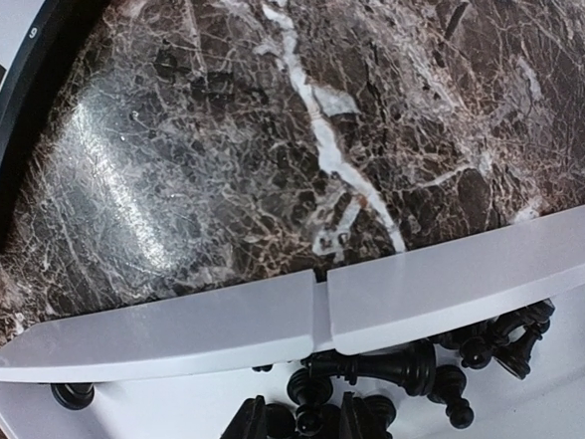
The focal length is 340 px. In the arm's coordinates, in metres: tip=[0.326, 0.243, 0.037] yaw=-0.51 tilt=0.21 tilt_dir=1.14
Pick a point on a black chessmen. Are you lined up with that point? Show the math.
Black chessmen: pixel (449, 385)
Going straight down, the gripper lands at: (304, 387)
Offset right in the picture ≈ 0.050 m
Offset up in the picture ≈ -0.002 m
Picture right, in the arm's axes = (cos(yaw), sin(yaw)) = (cos(-0.51), sin(-0.51)) = (0.873, -0.488)
Picture up, in the arm's axes = (-sin(yaw), cos(yaw)) = (0.488, 0.873)
Move = offset right * picture right + offset up * picture up = 0.050 * (0.873, -0.488) + (-0.002) * (0.488, 0.873) = (0.043, -0.026) m
New position = tip + move = (0.326, 0.243) + (0.043, -0.026) = (0.369, 0.217) m
Distance to move = sqrt(0.043^2 + (-0.026)^2) = 0.050 m
Lined up (within 0.02 m)? 0.050 >= 0.02, so no
